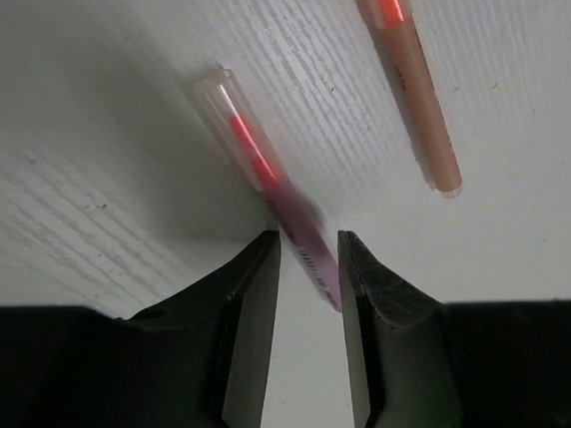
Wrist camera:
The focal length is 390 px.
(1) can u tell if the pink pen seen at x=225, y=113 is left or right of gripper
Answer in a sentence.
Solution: Relative to the end effector, the pink pen falls on the left.
